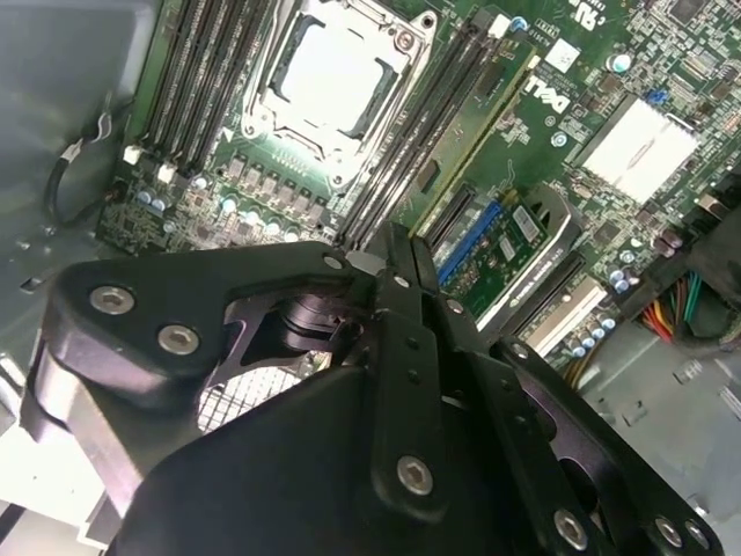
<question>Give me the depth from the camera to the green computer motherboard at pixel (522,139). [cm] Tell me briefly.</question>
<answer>Somewhere near 25.0cm.</answer>
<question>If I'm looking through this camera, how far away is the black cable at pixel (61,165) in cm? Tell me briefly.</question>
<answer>It's about 21.9cm away.</answer>
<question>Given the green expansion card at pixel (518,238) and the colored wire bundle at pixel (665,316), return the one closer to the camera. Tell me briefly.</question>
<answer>The green expansion card.</answer>
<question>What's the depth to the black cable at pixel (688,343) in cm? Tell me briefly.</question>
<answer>About 23.8cm from the camera.</answer>
